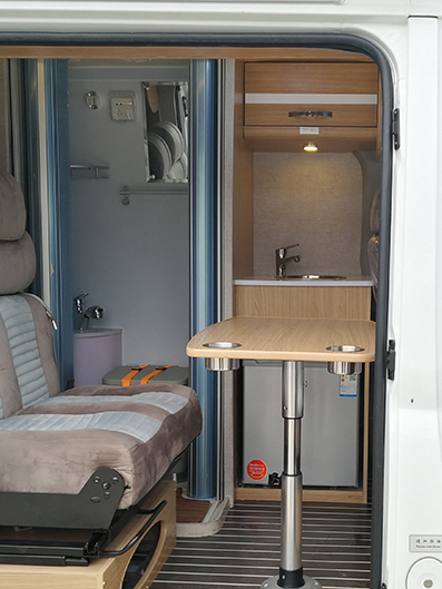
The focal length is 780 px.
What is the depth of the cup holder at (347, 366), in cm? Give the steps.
Edge pixels: (326, 349), (364, 349)
Actual span: about 8.9 cm
Span in pixels = 364 - 326 = 38 px
Distance = focal length * actual span / span in pixels = 780 * 8.9 / 38 = 182.7 cm
